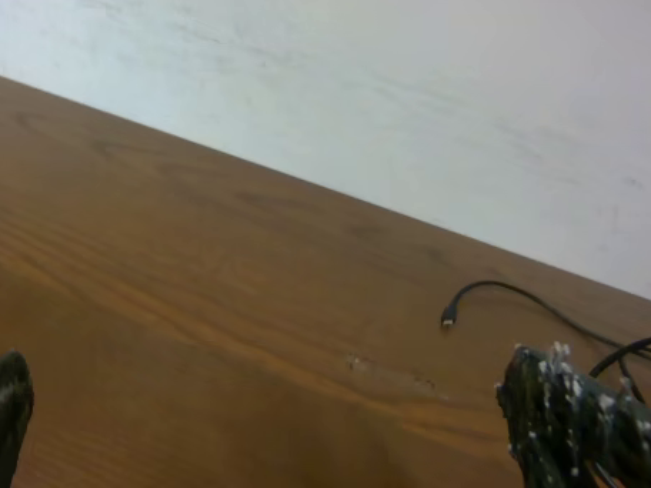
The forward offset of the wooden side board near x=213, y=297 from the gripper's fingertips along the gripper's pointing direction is 25.3 cm.
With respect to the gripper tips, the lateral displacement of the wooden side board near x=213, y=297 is 4.1 cm left.
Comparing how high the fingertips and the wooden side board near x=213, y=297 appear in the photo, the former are lower.
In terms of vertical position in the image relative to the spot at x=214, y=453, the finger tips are further up.
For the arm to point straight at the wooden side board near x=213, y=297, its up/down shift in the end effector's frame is 13.9 cm down.
